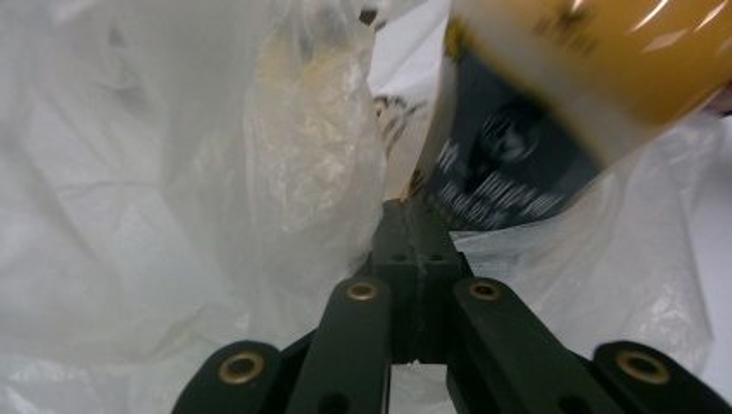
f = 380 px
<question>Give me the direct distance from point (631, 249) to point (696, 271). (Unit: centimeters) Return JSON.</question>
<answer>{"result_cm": 3.1}</answer>
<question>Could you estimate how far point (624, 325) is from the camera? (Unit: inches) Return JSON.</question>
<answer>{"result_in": 6.6}</answer>
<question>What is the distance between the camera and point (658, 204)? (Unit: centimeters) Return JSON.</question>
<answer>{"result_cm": 19.8}</answer>
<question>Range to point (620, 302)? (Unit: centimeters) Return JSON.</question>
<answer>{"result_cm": 17.2}</answer>
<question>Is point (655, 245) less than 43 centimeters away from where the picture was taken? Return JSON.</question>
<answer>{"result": true}</answer>
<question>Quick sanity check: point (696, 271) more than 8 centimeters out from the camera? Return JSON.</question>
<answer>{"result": true}</answer>
